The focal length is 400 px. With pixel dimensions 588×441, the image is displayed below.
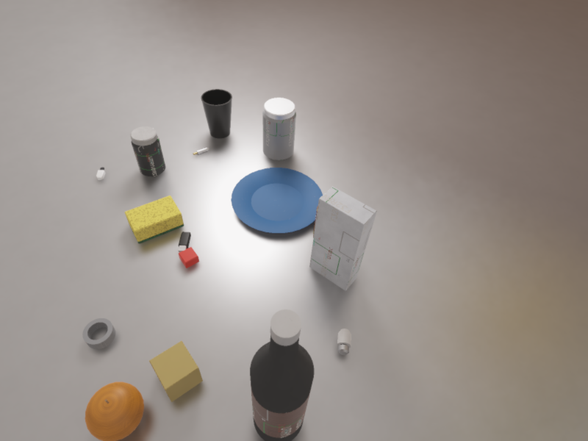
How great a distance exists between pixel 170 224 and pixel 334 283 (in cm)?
35.6

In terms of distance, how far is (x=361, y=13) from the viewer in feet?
5.53

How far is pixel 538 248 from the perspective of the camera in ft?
2.83

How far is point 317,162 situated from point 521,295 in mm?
540

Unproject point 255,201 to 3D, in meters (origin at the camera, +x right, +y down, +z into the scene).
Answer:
(-0.088, -0.044, 0.908)

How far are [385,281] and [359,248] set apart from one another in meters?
0.14

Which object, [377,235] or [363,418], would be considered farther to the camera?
[377,235]

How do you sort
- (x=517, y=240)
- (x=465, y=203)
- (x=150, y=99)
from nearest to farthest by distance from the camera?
(x=517, y=240), (x=465, y=203), (x=150, y=99)

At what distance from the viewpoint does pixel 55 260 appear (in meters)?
0.78

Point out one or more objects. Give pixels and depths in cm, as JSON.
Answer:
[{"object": "box", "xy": [340, 237], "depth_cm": 67.7}, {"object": "sponge", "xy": [154, 219], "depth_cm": 80.8}, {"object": "jar", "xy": [278, 128], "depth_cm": 93.6}]

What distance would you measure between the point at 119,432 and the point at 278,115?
0.68 m

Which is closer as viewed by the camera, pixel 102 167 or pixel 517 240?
pixel 517 240

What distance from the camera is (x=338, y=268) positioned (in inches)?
28.96

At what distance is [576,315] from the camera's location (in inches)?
29.77

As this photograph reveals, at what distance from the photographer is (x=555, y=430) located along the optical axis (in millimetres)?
617

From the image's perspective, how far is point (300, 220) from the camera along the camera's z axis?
86.7 centimetres

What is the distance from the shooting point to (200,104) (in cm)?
116.6

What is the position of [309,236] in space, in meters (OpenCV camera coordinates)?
(0.034, 0.034, 0.852)
